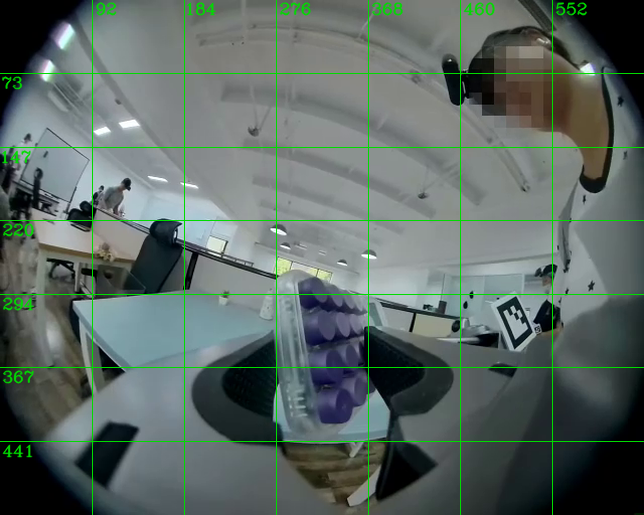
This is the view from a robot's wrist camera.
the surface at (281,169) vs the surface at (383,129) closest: the surface at (383,129)
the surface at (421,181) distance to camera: 2.8 metres
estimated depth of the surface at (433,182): 2.5 metres
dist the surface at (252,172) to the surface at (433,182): 4.6 metres
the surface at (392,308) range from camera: 1.1 metres
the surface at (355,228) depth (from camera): 5.4 metres
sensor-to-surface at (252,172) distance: 3.8 metres
